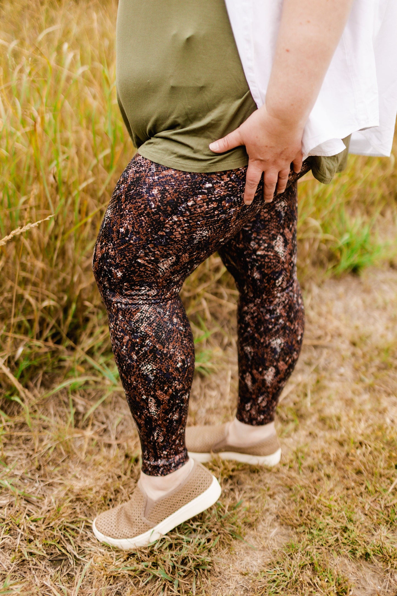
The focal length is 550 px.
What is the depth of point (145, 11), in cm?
76.1
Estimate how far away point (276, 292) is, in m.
1.033
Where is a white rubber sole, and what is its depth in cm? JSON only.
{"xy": [166, 523], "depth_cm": 102.9}
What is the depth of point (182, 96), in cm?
75.9
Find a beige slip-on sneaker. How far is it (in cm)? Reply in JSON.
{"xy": [156, 512], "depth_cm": 102.0}
